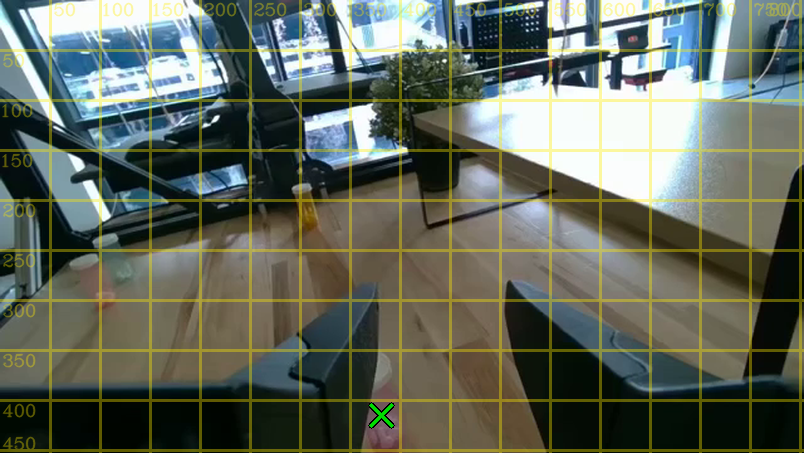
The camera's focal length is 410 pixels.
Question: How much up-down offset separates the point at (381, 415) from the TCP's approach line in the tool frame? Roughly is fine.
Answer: down by 17 cm

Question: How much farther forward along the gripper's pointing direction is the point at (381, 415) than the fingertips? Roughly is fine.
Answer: 12 cm

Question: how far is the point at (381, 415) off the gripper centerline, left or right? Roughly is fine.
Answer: left by 3 cm

